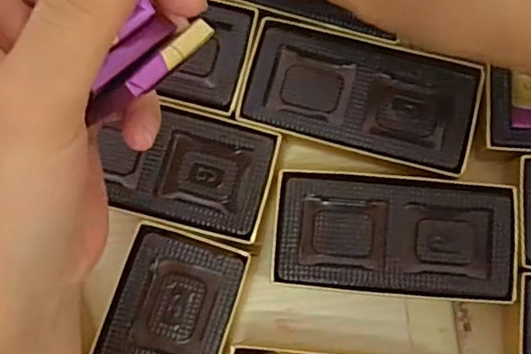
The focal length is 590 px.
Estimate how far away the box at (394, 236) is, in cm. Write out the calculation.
Endpoints: (276, 225), (516, 245)
Actual span: about 12.1 cm
Apparent span = sqrt((516 - 276)^2 + (245 - 225)^2) = 241 px
Distance = focal length * actual span / apparent span = 590 * 12.1 / 241 = 29.6 cm
